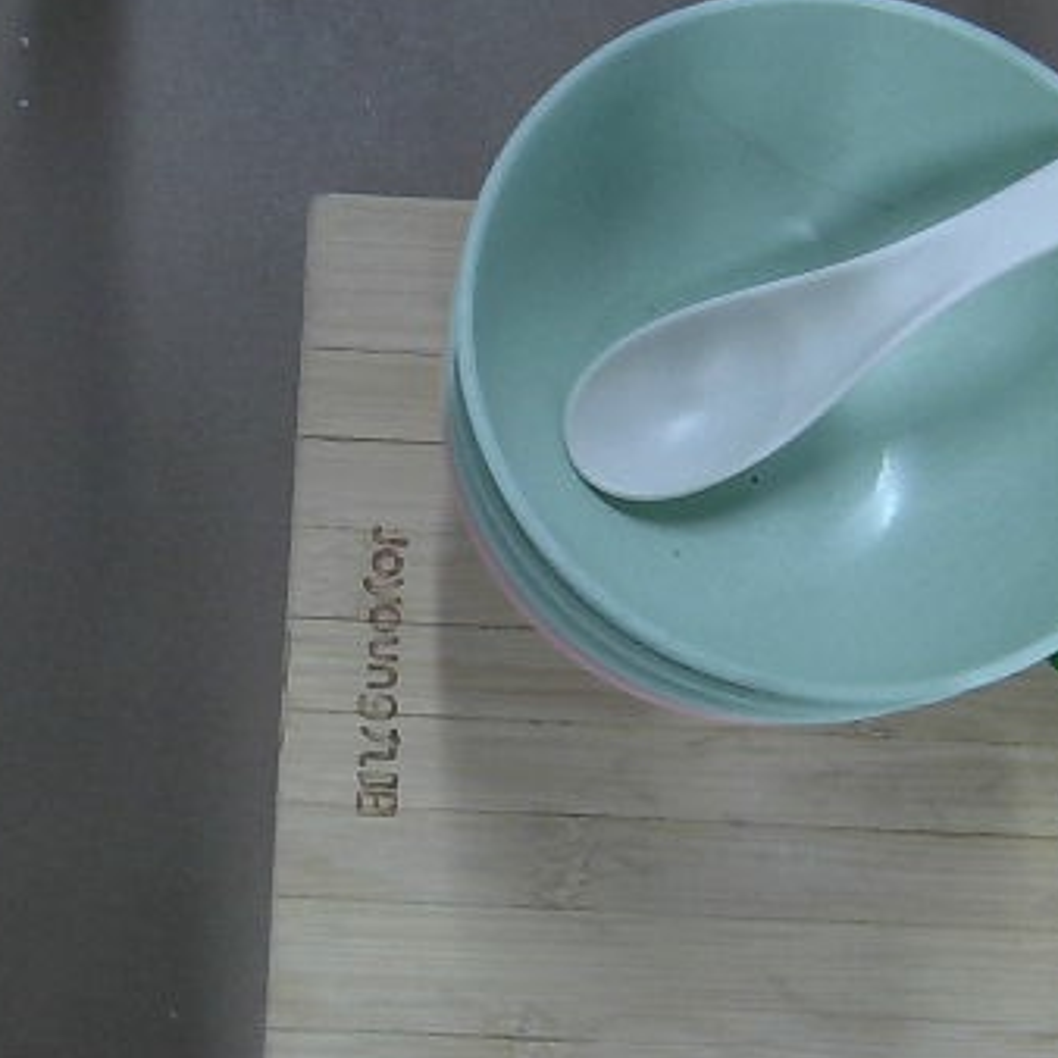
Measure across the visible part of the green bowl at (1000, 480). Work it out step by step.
Physical size ~ 13.4 cm
Edges: (610, 42), (1044, 656)
Apparent size = sqrt((1044 - 610)**2 + (656 - 42)**2) = 752 px
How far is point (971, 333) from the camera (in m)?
0.30
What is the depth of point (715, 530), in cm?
30.4
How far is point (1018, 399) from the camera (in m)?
0.30
